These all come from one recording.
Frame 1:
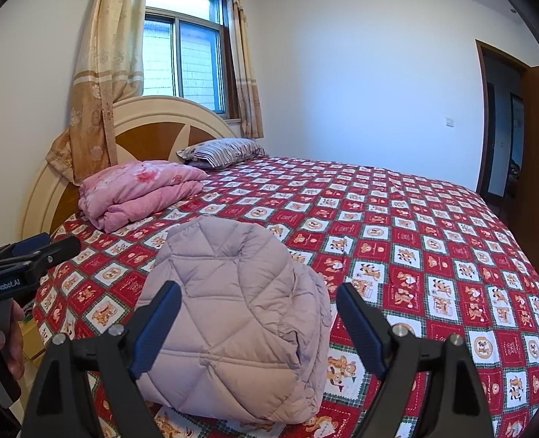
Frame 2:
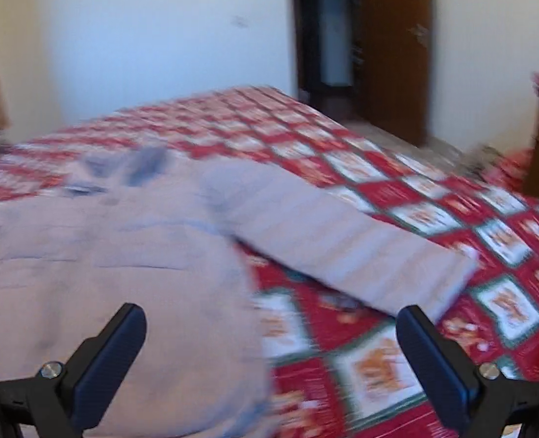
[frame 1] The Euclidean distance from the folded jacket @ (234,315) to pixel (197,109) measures 1.62 m.
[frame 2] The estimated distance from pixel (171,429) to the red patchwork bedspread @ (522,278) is 0.44 m.
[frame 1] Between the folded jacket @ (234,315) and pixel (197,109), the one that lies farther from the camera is pixel (197,109).
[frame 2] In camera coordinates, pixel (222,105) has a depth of 1.17 m.
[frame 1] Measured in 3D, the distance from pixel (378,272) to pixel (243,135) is 2.00 m.
